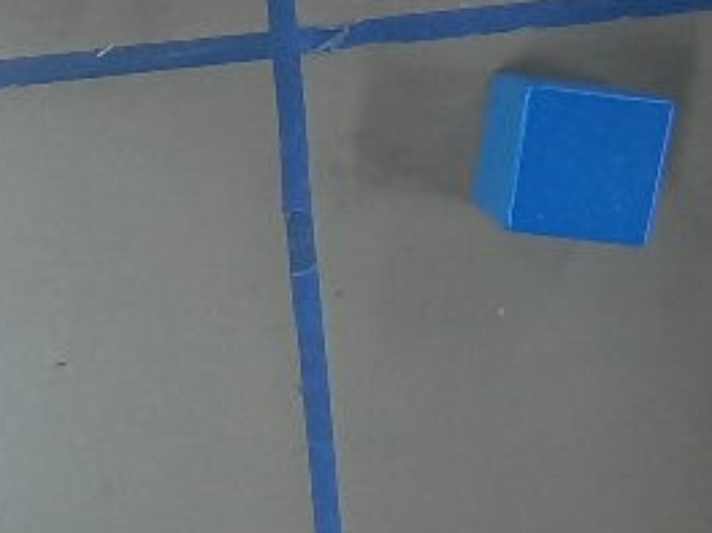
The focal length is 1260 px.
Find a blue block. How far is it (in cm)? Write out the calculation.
Location: (575, 158)
Edges: (484, 147), (663, 176)
Span in the image = √((663 - 484)² + (176 - 147)²) = 181 px
Physical span ≈ 6.0 cm
Distance = focal length · physical span / span in the image = 1260 · 6.0 / 181 = 41.8 cm
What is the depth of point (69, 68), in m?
0.45
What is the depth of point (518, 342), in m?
0.47
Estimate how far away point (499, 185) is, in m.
0.43
